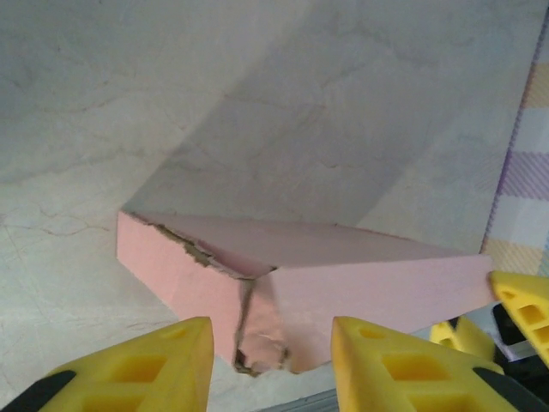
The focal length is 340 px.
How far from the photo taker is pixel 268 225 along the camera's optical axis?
0.239 m

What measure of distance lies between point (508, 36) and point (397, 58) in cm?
30.4

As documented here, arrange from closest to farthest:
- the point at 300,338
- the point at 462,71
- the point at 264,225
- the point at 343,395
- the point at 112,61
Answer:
the point at 343,395
the point at 300,338
the point at 112,61
the point at 264,225
the point at 462,71

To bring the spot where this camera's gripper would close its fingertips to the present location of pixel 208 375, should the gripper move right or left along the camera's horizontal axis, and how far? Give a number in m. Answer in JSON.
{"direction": "left", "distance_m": 0.017}

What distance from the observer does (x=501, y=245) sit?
0.644 m

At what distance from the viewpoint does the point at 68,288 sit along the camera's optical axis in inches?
7.42

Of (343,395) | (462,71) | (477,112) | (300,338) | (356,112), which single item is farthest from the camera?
(477,112)

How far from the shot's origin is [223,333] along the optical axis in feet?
0.352

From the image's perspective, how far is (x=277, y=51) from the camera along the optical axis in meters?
0.247

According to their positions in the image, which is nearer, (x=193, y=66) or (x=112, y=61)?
(x=112, y=61)

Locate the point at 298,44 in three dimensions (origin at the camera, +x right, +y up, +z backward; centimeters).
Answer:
(2.2, 12.5, -25.8)

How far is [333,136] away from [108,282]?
0.702ft

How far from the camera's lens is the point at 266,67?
243 mm

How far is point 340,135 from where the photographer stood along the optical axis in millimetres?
308

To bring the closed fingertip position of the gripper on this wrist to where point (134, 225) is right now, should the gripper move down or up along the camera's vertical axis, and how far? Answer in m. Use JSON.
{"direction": "up", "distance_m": 0.026}

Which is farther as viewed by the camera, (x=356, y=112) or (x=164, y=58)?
(x=356, y=112)

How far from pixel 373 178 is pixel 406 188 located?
69 millimetres

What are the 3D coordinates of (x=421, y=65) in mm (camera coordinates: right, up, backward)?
(169, 157, -371)

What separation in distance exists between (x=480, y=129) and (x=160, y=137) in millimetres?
494

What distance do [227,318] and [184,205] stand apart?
0.131 metres

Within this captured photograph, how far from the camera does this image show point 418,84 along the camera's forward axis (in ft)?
1.224

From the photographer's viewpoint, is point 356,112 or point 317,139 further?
point 356,112

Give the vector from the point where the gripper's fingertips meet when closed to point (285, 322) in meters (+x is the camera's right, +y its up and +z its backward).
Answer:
(0.004, 0.001, -0.006)

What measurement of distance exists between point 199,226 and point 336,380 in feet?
0.379

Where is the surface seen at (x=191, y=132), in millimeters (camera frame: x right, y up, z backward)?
(-50, 48, -217)

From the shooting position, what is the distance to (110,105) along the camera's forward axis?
0.605 ft

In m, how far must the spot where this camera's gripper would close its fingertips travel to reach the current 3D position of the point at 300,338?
0.013
